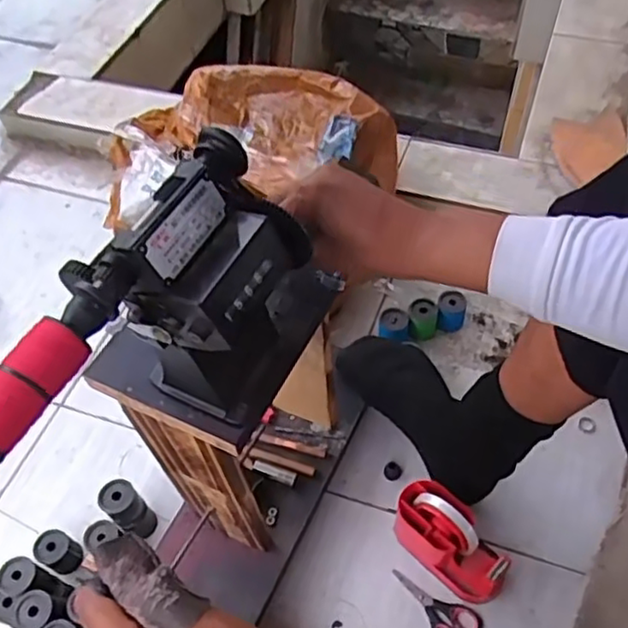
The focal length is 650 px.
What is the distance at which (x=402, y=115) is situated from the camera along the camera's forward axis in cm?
244.0

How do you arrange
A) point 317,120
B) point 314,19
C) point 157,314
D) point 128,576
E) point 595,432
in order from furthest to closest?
point 314,19
point 317,120
point 595,432
point 157,314
point 128,576

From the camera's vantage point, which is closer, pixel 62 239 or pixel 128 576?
pixel 128 576

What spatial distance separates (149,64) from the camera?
1.600 meters

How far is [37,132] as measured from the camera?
1331 mm

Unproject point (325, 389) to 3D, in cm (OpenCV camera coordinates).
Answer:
(1.4, 8.9, 75.6)

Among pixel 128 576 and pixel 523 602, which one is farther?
pixel 523 602

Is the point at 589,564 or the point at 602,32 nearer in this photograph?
the point at 589,564

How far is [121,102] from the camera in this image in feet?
4.324

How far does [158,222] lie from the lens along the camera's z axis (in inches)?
15.14

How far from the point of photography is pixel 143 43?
5.173ft

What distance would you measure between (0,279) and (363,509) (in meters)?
0.740

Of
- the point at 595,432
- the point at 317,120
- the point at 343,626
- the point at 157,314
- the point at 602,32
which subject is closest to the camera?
the point at 157,314

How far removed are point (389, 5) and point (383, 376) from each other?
2.048 meters

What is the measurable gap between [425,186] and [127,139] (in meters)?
0.501

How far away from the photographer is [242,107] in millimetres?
1081

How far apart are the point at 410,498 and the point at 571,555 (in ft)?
0.739

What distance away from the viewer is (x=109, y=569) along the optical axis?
0.357 meters

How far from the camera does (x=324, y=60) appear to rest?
246.4 cm

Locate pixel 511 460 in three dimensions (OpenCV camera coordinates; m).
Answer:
(0.235, 0.175, 0.757)

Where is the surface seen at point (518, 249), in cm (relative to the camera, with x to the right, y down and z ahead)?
(14.3, -4.5, 45.6)

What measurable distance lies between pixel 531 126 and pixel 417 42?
1.315m

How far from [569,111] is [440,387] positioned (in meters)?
0.663
